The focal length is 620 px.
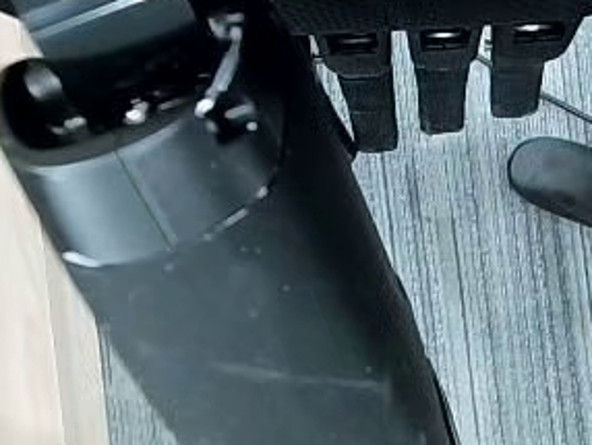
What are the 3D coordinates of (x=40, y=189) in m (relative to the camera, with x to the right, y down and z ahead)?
(-0.023, -0.003, 0.062)

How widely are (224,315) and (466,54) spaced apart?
0.229 ft

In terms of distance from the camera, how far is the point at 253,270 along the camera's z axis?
0.066m

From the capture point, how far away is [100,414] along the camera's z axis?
66.2cm

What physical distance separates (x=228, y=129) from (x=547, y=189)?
536 millimetres

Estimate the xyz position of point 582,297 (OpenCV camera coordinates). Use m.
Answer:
(0.261, 0.069, 0.548)

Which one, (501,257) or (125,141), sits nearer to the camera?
(125,141)

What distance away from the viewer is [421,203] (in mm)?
593

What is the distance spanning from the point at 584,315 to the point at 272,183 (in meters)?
0.561

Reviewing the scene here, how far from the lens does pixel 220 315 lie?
0.068 meters

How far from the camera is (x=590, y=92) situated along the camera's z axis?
52.9 cm

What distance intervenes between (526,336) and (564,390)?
59 mm

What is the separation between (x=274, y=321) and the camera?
0.069 meters

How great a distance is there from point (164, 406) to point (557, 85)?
546mm

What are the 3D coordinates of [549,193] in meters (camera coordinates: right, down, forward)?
(0.229, -0.026, 0.542)

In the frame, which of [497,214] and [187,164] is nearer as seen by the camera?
[187,164]

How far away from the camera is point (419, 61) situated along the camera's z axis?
116mm

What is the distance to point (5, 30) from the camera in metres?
0.594

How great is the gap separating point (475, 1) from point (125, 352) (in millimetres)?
54

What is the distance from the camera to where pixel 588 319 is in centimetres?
54.8
